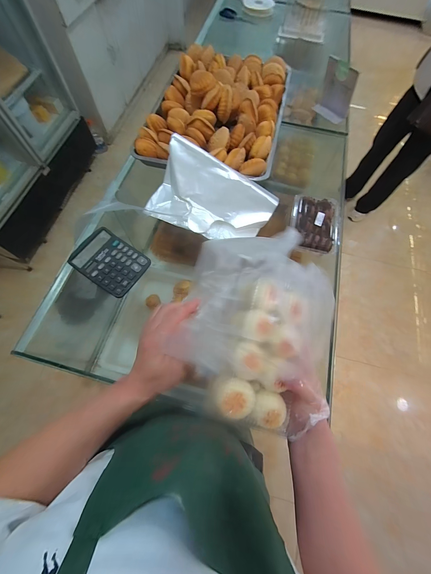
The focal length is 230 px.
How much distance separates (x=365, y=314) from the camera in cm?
195.6

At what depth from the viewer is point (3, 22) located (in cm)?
124.3

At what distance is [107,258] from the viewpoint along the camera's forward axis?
0.531 m

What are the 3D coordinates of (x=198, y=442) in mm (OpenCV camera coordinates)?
(-25, 228, 337)

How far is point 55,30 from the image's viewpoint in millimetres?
1388

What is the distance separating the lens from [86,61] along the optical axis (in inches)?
64.84

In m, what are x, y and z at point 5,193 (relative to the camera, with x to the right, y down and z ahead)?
(-1.299, -0.578, 1.430)

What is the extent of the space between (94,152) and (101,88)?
47.5 centimetres

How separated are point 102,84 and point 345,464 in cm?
316.6

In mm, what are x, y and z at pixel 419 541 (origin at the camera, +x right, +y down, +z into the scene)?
(999, 1250, 1132)

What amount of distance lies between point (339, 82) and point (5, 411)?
6.996 ft

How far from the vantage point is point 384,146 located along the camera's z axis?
4.950 ft

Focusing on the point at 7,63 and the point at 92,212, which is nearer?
the point at 92,212

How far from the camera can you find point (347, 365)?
1.476 m

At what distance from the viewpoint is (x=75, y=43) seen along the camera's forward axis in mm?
1522

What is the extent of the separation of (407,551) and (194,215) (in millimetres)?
1853

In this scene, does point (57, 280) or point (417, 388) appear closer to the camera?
point (57, 280)

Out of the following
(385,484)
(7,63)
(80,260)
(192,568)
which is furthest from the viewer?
(7,63)

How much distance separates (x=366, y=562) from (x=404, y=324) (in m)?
1.973

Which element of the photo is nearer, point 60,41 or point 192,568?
point 192,568

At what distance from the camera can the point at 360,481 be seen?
4.077ft

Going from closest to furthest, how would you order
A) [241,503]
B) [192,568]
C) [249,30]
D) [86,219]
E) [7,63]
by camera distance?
[192,568] < [241,503] < [86,219] < [7,63] < [249,30]

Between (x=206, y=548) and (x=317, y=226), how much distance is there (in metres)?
0.581
